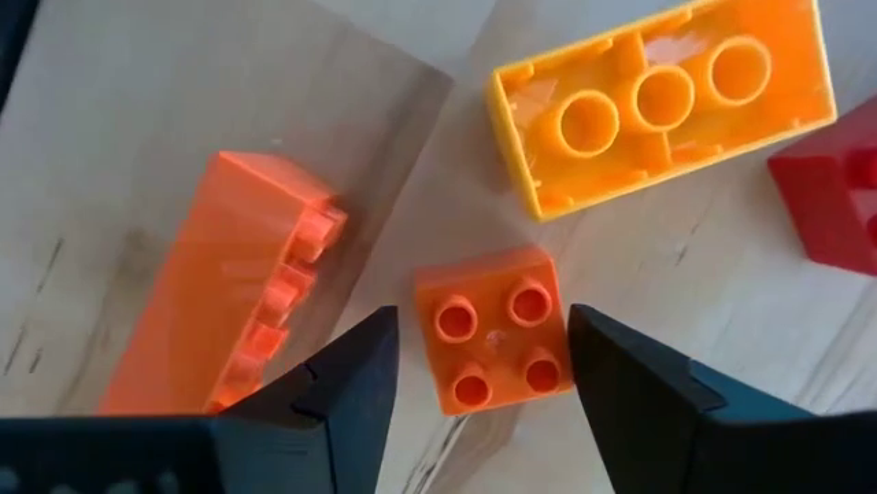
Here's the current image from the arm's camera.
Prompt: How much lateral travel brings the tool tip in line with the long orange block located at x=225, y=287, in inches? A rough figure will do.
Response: left: 2

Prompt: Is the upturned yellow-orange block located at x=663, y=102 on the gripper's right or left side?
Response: right

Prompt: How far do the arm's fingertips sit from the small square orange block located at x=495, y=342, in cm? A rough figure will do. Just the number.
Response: 1

